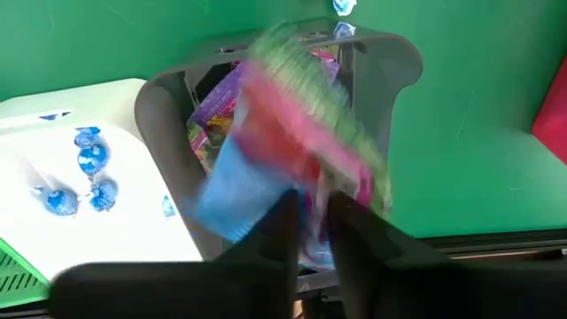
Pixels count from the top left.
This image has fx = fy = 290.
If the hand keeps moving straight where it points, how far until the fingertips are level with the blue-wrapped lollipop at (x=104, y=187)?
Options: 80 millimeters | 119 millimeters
119 millimeters
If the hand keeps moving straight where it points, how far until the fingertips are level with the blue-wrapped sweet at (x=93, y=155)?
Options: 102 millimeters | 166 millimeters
102 millimeters
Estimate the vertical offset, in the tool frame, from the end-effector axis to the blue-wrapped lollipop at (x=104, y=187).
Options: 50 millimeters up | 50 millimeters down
50 millimeters down
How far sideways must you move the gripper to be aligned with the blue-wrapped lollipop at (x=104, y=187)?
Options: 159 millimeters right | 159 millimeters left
159 millimeters left
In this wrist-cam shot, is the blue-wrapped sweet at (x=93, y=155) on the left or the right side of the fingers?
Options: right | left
left
